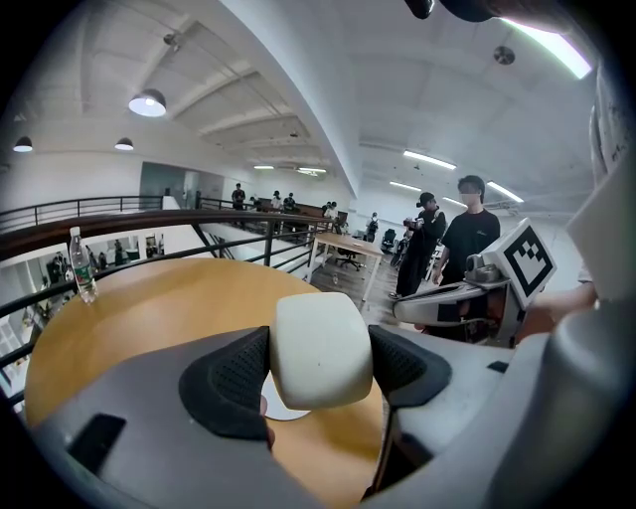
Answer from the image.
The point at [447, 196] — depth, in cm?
505.1 centimetres
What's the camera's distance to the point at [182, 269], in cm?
50.5 centimetres
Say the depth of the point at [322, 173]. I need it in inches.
234.2 inches
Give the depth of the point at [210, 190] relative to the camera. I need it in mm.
5132 millimetres
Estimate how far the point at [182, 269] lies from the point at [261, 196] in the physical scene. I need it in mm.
7016 millimetres
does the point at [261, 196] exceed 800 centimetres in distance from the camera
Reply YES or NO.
NO
